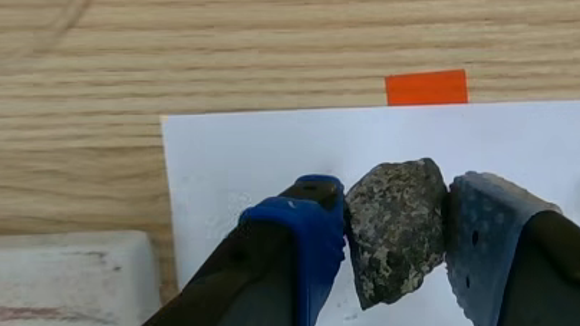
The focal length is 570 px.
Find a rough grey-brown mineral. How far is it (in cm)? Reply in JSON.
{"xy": [395, 207], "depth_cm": 14.0}
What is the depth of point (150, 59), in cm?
14.3
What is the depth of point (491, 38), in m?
0.140
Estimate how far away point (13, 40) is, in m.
0.143
